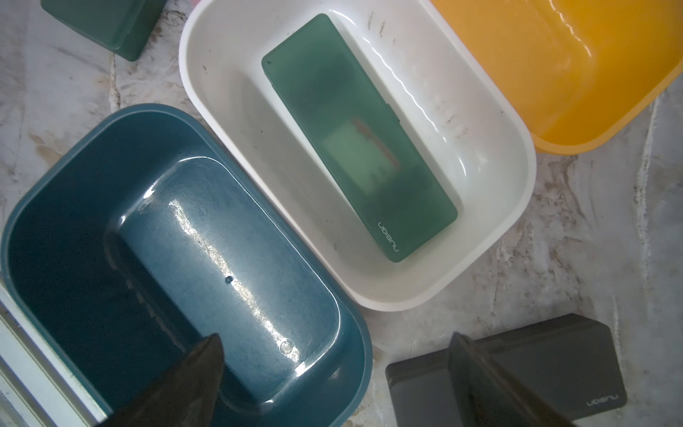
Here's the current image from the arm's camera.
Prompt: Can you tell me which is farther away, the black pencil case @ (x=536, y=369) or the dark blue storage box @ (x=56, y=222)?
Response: Probably the black pencil case.

